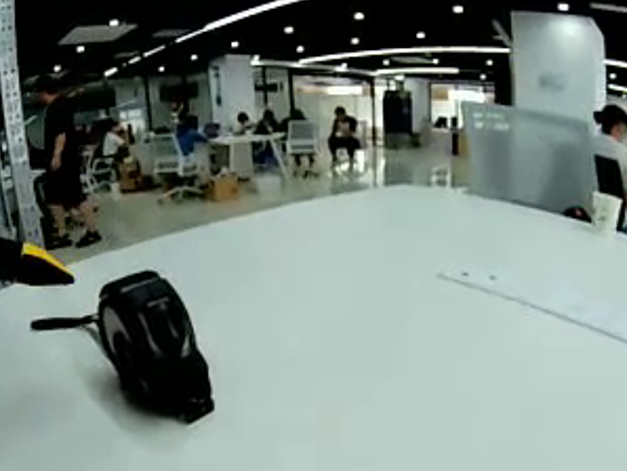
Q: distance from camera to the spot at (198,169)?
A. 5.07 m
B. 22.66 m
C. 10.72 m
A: A.
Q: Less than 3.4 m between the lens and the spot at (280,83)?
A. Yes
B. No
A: B.
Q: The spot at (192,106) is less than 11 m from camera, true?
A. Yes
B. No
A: A.
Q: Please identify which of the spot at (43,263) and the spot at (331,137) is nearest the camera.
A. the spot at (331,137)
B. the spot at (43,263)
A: B.
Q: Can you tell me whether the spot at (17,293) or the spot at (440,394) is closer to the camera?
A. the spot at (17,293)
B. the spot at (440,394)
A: B.
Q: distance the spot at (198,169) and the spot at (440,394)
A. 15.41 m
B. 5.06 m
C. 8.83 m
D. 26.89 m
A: B.
